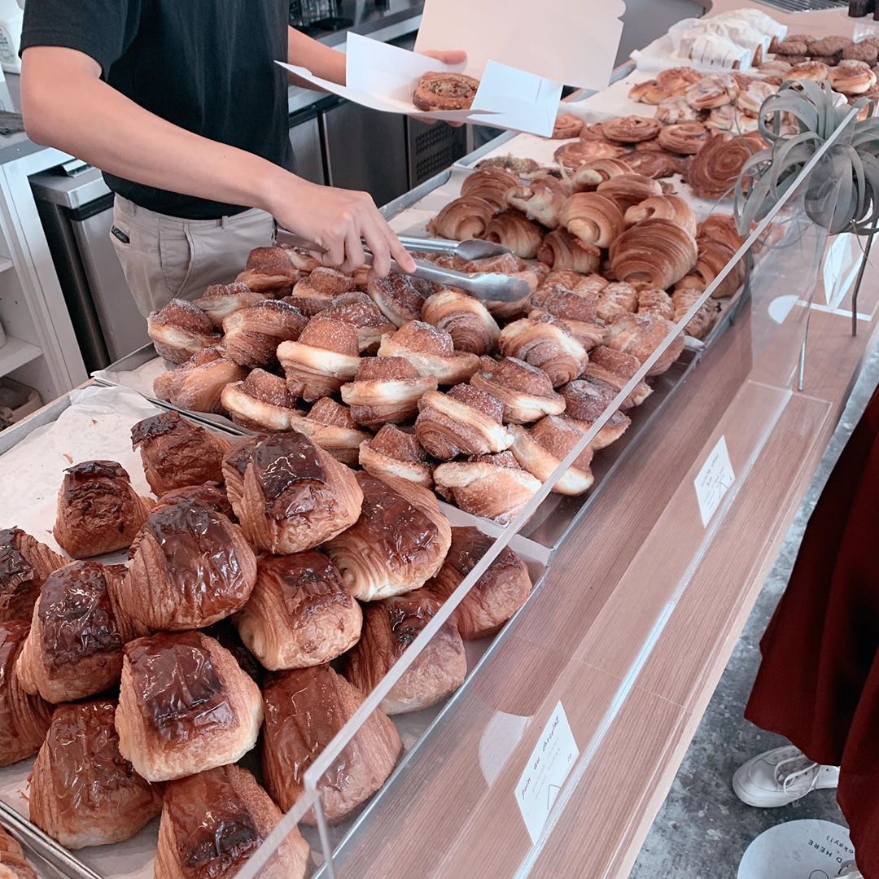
Operator: How far into the scene is the pain au chocolat pastry at 313,731, counting from the camera?
(A) 7 ft
(B) 3 ft
Robot: B
Operator: How far into the scene is the white sneaker, counting from the camera?
(A) 20 ft
(B) 5 ft
(C) 37 ft
(D) 10 ft
Robot: B
Operator: How far into the scene is the metal tongs, counting from the camera?
(A) 5 ft
(B) 2 ft
(C) 21 ft
(D) 10 ft
Robot: A
Operator: How far into the scene is point 854,216, counting from the camera?
(A) 5 ft
(B) 8 ft
(C) 3 ft
(D) 12 ft
Robot: A
Operator: How far into the scene is point 187,623, counting from the camera?
(A) 2 ft
(B) 3 ft
(C) 1 ft
(D) 6 ft
Robot: B
Operator: How far into the scene is point 789,457, counting from the camera?
(A) 3 ft
(B) 5 ft
Robot: B
Operator: Please compute the straight-line distance between the metal tongs at 449,276 and the pain au chocolat pastry at 313,731.
(A) 1 ft
(B) 2 ft
Robot: B
Operator: How far off is point 703,268 from whoever took this picture?
(A) 22 ft
(B) 2 ft
(C) 11 ft
(D) 5 ft
Robot: D
